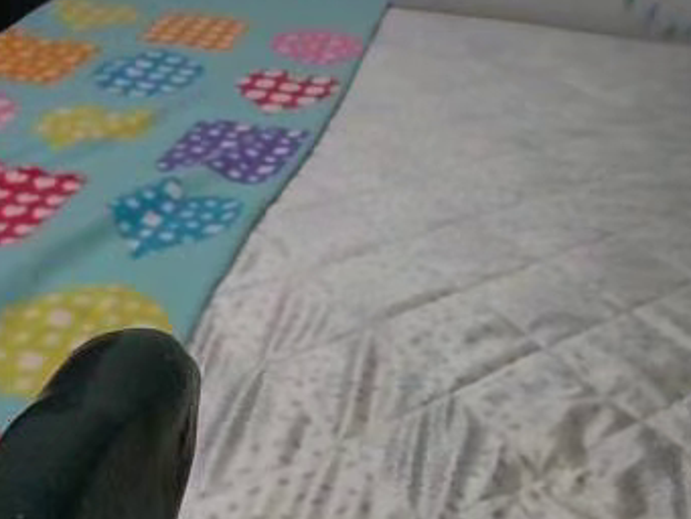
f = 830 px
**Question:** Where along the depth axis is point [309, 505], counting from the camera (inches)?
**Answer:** 19.7 inches

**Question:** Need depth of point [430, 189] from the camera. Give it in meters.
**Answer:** 0.853 meters

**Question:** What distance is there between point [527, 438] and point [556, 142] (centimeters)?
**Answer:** 50.1 centimeters

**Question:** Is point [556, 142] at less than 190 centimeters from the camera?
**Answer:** yes

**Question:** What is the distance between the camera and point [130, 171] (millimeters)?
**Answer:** 842 millimeters

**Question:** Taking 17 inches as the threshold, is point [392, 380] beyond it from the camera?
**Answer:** yes

